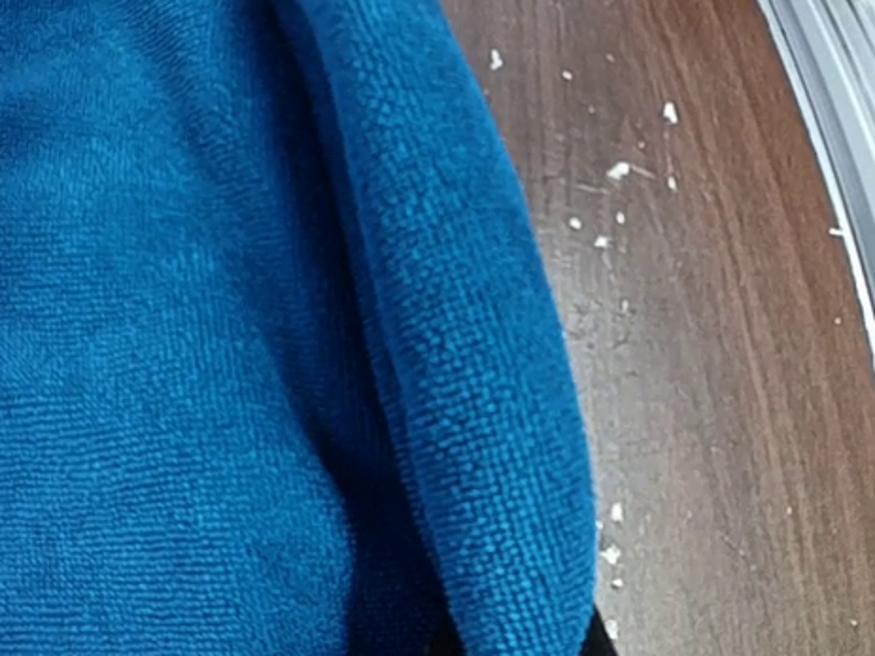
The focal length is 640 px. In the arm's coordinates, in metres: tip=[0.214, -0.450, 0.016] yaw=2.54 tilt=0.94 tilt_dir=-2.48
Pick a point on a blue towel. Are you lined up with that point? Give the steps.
Blue towel: pixel (239, 420)
Spot straight below the gripper: (495, 606)
Error right in the image ~ -0.046 m
Error up in the image ~ 0.025 m
Image right, in the arm's axes = (cos(yaw), sin(yaw)) = (cos(2.54), sin(2.54)) = (-0.824, 0.566)
Image up, in the arm's axes = (-sin(yaw), cos(yaw)) = (-0.566, -0.824)
Move = error right * image right + error up * image up = -0.046 * (-0.824, 0.566) + 0.025 * (-0.566, -0.824) = (0.024, -0.047) m
Goal = tip + move = (0.214, -0.450) + (0.024, -0.047) = (0.238, -0.497) m
Length of the move = sqrt(0.024**2 + (-0.047)**2) = 0.053 m
Lined up (within 0.02 m)? 0.053 >= 0.02, so no
